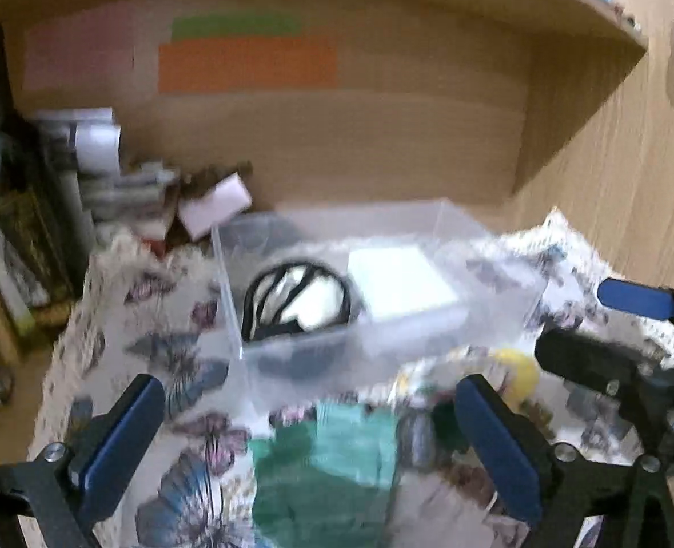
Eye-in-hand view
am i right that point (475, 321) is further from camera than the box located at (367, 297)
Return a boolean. false
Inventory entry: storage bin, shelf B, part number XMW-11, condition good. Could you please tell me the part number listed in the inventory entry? The part number listed is XMW-11.
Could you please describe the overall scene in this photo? A clear plastic container holding a black looped item and a white item sits on a cloth with a butterfly pattern and lace edging. A crumpled green item and other small things lie in front of it, with stacked papers to the left and a wooden panel behind. Dark gripper fingers with blue pads reach in from the lower edge and the right side.
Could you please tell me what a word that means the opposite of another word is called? It is called an antonym.
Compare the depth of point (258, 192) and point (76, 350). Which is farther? point (258, 192)
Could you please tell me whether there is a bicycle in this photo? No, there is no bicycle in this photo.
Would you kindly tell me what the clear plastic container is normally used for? It is normally used for storing and organizing small items.
